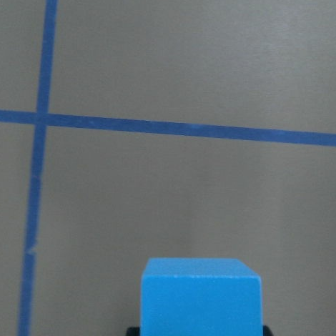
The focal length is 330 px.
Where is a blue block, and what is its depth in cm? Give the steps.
Pixel: (201, 293)
Opposite edges: (141, 297), (262, 297)
Apparent size = 262 - 141 = 121 px
Real size ≈ 5.1 cm
Depth = focal length × real size / apparent size = 330 × 5.1 / 121 = 13.9 cm
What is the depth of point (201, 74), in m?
0.265
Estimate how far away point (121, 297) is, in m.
0.253
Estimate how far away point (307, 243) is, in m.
0.251
